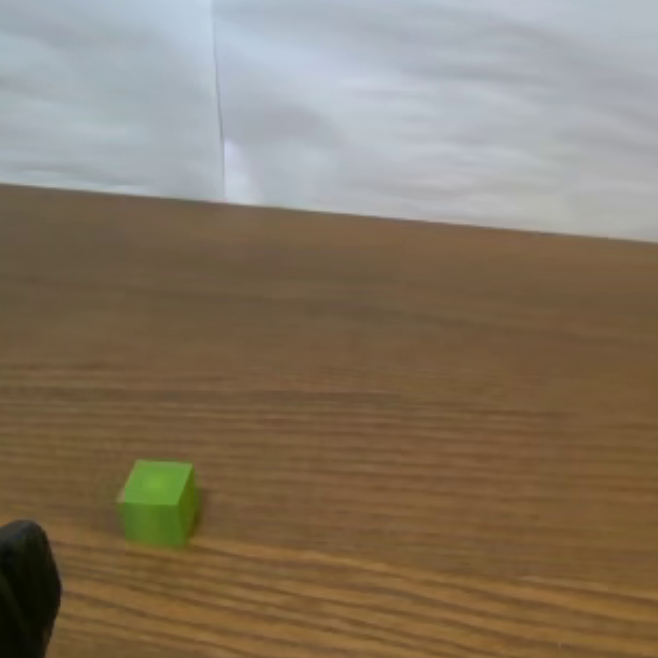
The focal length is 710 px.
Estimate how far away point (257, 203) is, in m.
0.66
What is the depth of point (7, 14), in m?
0.59
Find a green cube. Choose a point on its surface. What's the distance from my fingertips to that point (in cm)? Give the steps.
Where the fingertips would meet: pixel (400, 565), depth ≈ 9.9 cm
Green cube: pixel (158, 501), depth ≈ 30.7 cm
Ahead = object depth − fingertip depth = 30.7 − 9.9 = 20.8 cm
Right of the fingertips ≈ -10.4 cm
Down from the fingertips ≈ 3.6 cm
Distance = √(ahead² + right² + down²) = √(20.8² + (-10.4)² + 3.6²) = 23.5 cm
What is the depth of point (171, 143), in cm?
63.4
